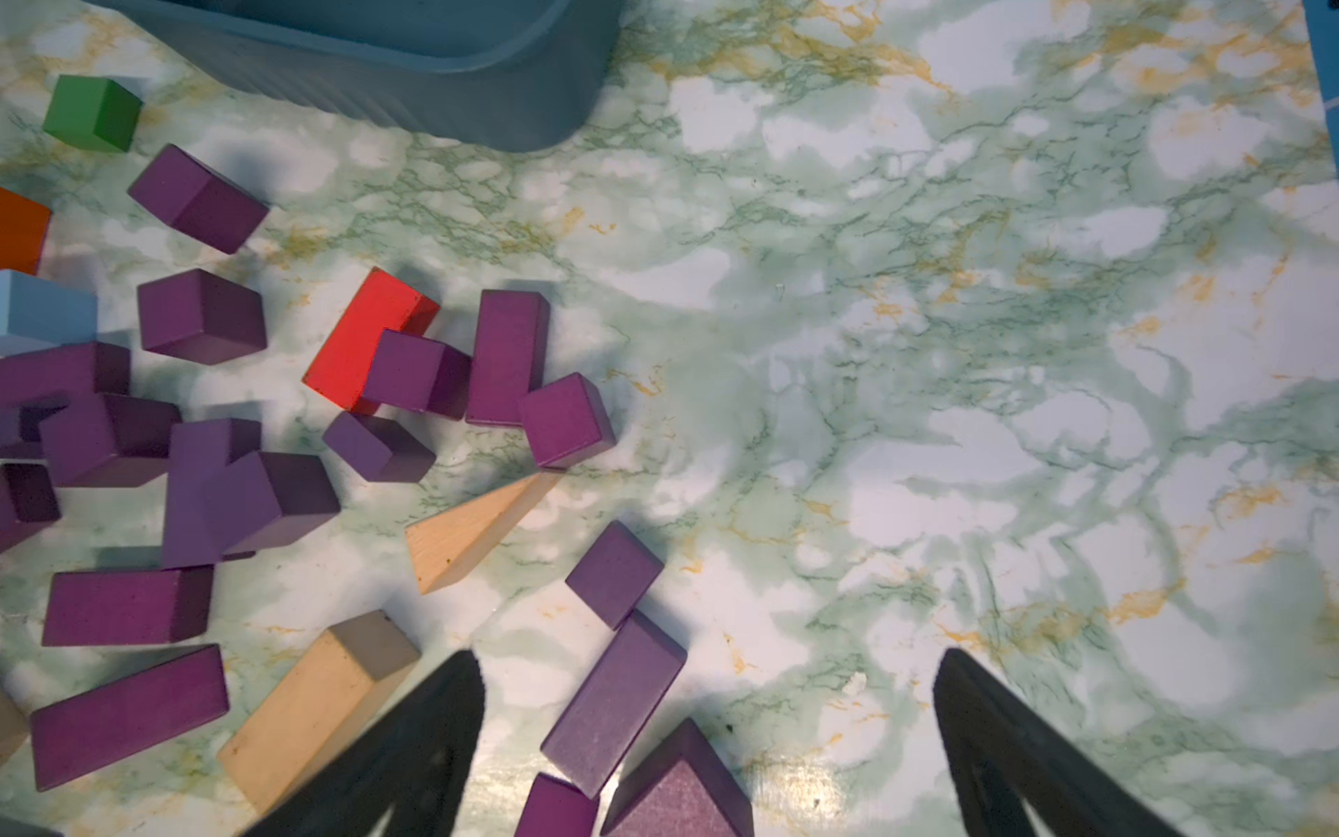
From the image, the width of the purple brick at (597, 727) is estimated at 2.9 cm.
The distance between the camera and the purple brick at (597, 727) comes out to 19.0 cm.
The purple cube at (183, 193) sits 21.3 cm from the camera.
